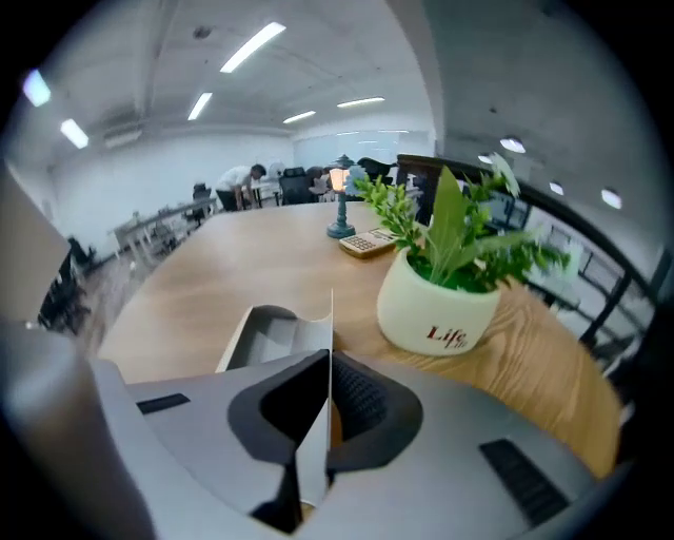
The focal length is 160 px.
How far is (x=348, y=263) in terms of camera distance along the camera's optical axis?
0.288 metres

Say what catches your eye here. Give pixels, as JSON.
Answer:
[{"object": "open grey glasses case", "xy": [266, 335]}, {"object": "white plant pot", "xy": [437, 311]}]

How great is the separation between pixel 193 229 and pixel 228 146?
3.137m

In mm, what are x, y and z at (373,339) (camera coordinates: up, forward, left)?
(-72, 163, -41)

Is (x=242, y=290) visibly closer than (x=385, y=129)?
Yes

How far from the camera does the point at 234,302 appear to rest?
7.90 inches

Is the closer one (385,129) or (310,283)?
(310,283)

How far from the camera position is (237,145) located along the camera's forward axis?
3838mm

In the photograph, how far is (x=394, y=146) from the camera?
3.766 metres

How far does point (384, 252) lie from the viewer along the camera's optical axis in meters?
0.319

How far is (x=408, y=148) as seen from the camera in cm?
366.5

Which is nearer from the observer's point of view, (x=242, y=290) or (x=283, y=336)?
(x=283, y=336)

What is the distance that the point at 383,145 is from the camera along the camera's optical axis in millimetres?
3864

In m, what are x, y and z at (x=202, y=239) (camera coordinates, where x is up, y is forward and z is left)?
(0.098, 0.398, 0.400)

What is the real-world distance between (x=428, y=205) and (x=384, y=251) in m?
0.557

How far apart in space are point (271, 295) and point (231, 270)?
119 mm

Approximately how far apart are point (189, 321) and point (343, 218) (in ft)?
1.177

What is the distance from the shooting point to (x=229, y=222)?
536mm
